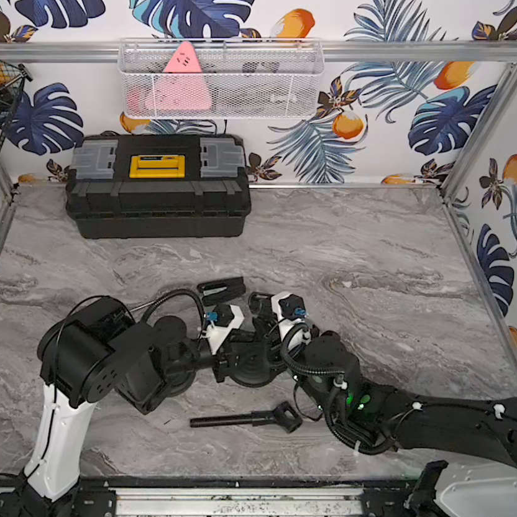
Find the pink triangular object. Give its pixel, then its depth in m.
(183, 84), 0.938 m
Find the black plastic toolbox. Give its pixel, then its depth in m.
(122, 186), 0.995 m
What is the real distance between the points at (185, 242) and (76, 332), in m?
0.574
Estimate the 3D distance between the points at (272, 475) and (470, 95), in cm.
92.0
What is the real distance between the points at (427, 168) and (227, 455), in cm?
90.8
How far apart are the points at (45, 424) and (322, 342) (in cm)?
38.8
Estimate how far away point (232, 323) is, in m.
0.796
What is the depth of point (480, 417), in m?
0.509
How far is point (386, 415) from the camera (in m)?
0.607
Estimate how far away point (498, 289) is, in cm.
107.3
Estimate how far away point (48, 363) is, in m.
0.558
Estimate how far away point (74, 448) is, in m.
0.626
